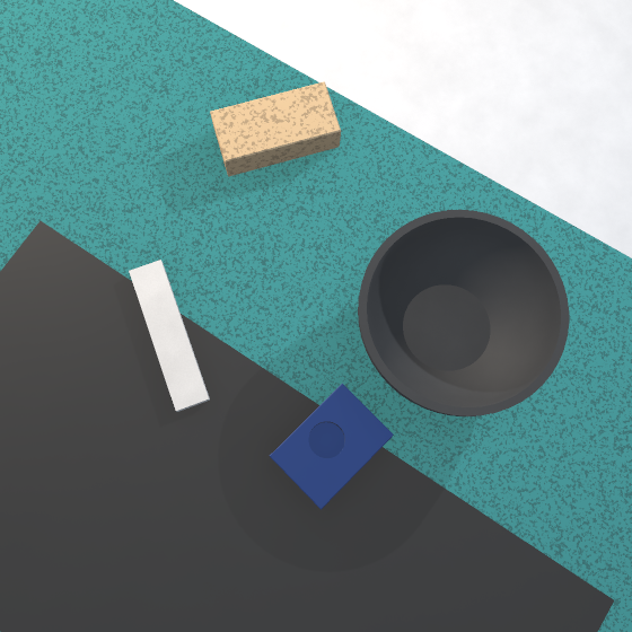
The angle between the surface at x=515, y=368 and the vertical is 33°.
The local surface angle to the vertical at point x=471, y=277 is 48°.
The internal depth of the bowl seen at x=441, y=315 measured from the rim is 5 cm.
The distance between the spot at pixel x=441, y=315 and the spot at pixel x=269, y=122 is 17 cm.
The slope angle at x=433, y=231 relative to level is 76°.
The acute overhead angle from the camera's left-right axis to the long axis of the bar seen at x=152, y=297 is 69°.
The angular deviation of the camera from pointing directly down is 12°.
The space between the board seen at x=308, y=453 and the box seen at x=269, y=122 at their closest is 16 cm.
